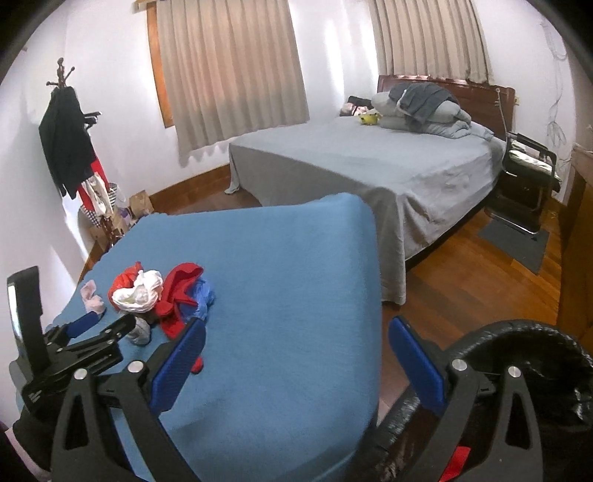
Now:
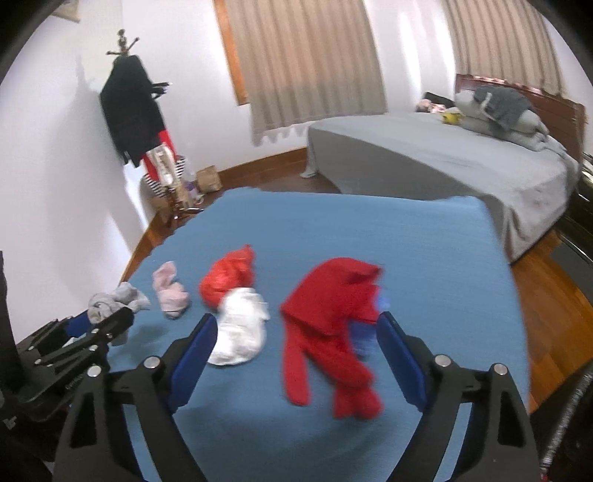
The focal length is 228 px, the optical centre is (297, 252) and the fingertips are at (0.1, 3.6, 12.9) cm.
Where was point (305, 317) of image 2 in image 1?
[161, 308]
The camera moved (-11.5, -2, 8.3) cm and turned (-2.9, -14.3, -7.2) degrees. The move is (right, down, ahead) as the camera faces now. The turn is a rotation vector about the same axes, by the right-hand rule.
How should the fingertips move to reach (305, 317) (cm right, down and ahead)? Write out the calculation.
Same point in image 1: (161, 308)
Lens distortion: too large to triangulate
Depth ~ 18.4 cm
Right of the camera ~ 0.7 cm
Down from the camera ~ 5.4 cm
Offset = (right, down, depth) - fingertips = (0.7, 5.4, 18.4) - (0.1, 3.6, 12.9) = (0.6, 1.8, 5.5) cm
Between the fingers? no
